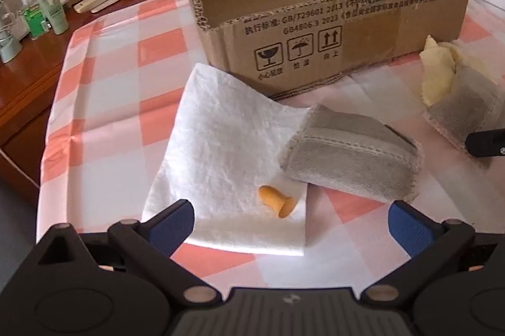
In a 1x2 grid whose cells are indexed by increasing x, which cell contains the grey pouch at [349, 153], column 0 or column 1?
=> Column 1.
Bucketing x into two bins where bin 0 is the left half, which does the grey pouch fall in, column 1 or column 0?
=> Column 1.
